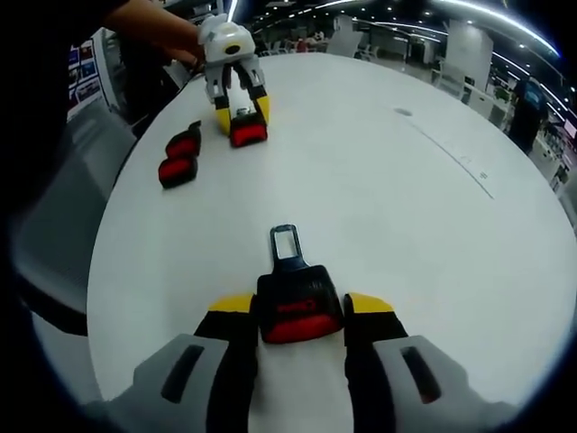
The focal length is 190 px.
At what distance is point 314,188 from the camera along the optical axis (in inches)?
8.20

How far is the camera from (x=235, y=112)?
1.199 ft

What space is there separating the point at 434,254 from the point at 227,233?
20.6cm

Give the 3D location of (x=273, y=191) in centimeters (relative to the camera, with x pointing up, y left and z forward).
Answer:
(2.4, 2.2, 20.8)

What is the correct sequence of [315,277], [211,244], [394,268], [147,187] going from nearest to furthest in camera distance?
[315,277]
[394,268]
[211,244]
[147,187]

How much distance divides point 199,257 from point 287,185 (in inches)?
4.74

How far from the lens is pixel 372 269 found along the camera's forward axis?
147 mm

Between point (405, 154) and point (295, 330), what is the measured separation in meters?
0.280

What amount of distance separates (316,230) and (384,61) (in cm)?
524.7

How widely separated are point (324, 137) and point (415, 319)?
0.267 meters

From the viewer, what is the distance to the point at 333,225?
0.580 feet

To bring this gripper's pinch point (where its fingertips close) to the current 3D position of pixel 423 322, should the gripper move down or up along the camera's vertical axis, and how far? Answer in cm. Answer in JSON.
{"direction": "down", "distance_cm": 2.9}

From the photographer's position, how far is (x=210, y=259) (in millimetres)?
159

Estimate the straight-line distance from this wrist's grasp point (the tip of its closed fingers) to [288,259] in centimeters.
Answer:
3.2

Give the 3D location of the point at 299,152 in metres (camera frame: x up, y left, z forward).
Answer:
(0.083, -0.008, 0.252)

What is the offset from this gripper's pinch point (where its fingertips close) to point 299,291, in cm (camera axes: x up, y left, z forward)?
(1.3, 0.0, -1.4)

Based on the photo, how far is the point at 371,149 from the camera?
0.841 feet

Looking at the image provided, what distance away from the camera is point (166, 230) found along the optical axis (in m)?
0.179

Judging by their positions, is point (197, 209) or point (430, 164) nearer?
point (197, 209)

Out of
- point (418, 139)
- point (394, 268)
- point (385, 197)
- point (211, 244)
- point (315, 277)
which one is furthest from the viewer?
point (418, 139)

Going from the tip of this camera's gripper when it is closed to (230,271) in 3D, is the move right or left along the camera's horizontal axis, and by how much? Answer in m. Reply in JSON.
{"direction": "left", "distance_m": 0.058}

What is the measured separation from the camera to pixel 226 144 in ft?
0.919

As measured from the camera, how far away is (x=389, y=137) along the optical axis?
0.924 feet

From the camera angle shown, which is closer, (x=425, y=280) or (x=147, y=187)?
(x=425, y=280)

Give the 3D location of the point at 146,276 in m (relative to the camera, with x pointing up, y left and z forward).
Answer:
(-0.065, 0.151, 0.144)

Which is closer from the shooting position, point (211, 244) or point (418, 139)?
point (211, 244)

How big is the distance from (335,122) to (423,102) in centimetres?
38.6
